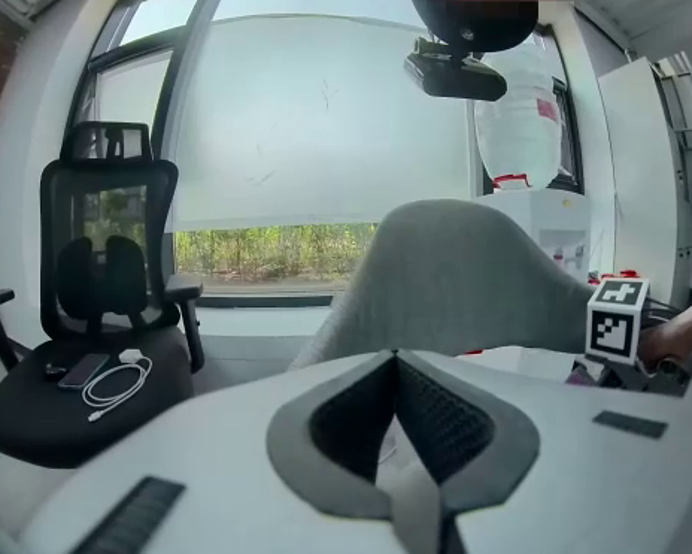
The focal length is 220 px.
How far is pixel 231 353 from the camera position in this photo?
829 millimetres

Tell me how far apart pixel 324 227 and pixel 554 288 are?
37.80 inches

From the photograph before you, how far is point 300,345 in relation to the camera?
0.836 m

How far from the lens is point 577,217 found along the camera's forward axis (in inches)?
15.87

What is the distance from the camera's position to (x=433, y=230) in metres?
0.324

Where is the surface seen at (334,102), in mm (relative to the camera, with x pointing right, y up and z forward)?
(-88, 855, 921)

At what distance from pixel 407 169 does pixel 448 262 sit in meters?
0.861

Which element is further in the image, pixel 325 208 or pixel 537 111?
pixel 325 208

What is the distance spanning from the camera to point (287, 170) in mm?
988

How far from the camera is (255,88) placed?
2.935 feet

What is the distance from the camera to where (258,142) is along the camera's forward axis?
3.135ft

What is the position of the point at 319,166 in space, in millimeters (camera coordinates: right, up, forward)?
(-137, 515, 989)

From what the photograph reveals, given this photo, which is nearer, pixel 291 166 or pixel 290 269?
pixel 291 166

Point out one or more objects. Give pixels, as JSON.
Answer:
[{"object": "black office chair", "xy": [93, 305]}]

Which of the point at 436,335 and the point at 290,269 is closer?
the point at 436,335

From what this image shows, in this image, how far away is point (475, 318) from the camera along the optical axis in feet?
1.095

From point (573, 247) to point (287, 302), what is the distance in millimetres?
1111

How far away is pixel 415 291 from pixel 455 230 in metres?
0.121
